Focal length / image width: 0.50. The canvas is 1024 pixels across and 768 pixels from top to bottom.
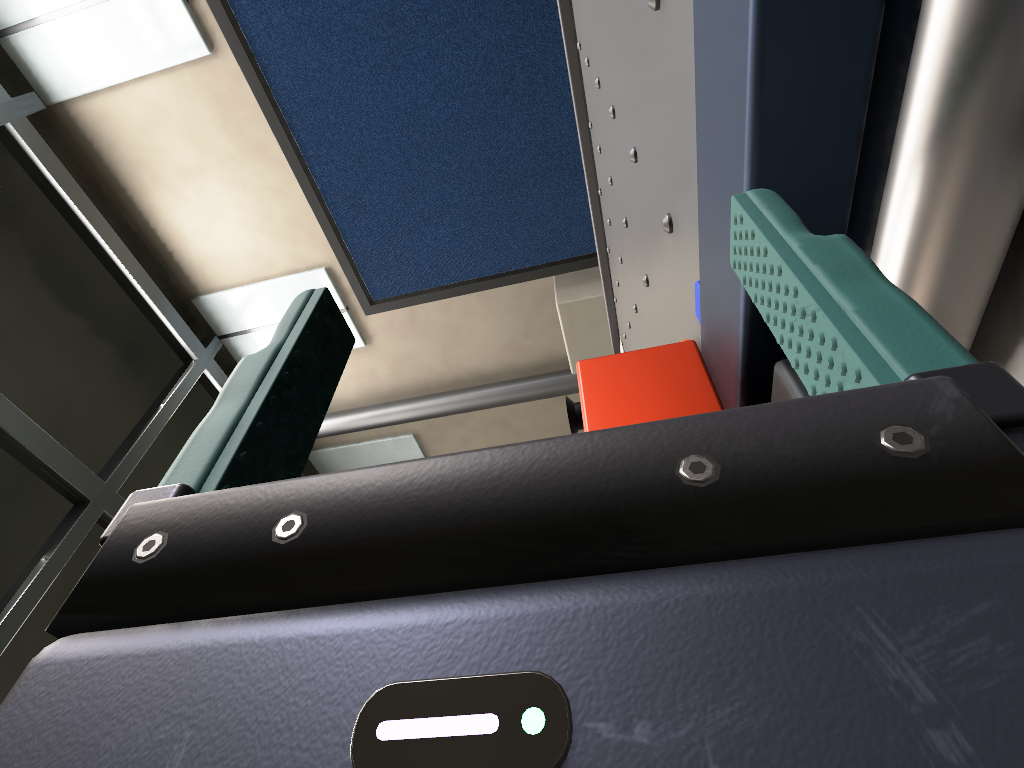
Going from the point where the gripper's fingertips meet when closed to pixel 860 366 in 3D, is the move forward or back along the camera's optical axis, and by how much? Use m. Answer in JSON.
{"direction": "back", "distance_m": 0.067}

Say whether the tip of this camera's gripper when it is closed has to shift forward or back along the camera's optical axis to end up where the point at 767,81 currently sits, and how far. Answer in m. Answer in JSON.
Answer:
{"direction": "forward", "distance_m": 0.024}

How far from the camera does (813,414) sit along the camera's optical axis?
2.39 inches

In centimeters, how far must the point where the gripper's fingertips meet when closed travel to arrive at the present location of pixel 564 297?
381.2

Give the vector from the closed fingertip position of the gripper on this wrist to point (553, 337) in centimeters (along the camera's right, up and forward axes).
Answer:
(40.9, 43.1, 513.5)

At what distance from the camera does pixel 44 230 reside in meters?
4.17

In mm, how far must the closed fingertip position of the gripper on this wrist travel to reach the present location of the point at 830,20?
124

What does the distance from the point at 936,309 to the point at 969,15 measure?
0.215ft

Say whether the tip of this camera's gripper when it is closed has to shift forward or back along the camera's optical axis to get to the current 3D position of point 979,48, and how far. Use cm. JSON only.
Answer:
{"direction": "back", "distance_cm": 4.8}

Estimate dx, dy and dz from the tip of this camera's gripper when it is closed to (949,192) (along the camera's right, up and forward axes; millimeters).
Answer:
(94, 12, -32)

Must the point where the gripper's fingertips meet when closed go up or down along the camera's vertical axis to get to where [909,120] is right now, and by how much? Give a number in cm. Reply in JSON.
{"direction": "up", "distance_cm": 2.8}

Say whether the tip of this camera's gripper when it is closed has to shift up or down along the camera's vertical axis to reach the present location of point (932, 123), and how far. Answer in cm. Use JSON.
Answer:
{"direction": "up", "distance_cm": 2.5}

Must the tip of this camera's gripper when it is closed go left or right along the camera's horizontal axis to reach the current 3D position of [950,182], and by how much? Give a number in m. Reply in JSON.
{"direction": "right", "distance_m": 0.093}

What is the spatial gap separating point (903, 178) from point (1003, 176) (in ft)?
0.06

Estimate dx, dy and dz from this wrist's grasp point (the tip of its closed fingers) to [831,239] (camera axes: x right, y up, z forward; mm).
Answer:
(61, -2, -42)

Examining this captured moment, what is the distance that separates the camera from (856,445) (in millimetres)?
56

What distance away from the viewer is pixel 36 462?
11.263 feet

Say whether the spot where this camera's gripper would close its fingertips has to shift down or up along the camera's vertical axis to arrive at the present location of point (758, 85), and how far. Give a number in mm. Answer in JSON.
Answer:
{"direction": "up", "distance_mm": 67}

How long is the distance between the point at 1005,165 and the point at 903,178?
0.02 metres

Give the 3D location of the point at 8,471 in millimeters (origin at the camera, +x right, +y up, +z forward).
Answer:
(-3429, -596, 3621)
